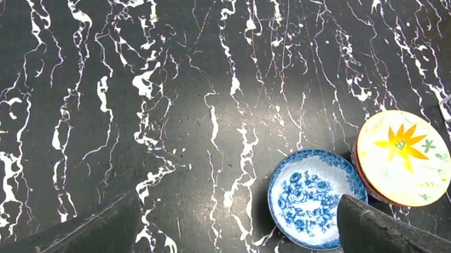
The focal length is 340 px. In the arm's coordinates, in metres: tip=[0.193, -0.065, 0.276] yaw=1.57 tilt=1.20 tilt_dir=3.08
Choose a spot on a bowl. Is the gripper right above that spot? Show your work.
Bowl: at (309, 183)
Going straight down, the gripper lands at: (205, 242)
Offset right in the picture ≈ 0.126 m
Offset up in the picture ≈ 0.074 m
Picture right, in the arm's axes = (cos(yaw), sin(yaw)) = (cos(1.57), sin(1.57)) = (0.001, 1.000)
Picture up, in the arm's axes = (-sin(yaw), cos(yaw)) = (-1.000, 0.001)
Move = offset right * picture right + offset up * picture up = 0.126 * (0.001, 1.000) + 0.074 * (-1.000, 0.001) = (-0.074, 0.126) m
New position = tip + move = (0.193, -0.065) + (-0.074, 0.126) = (0.119, 0.061) m
Length of the move = sqrt((-0.074)^2 + 0.126^2) = 0.146 m
Lined up (within 0.02 m)? 0.146 >= 0.02, so no
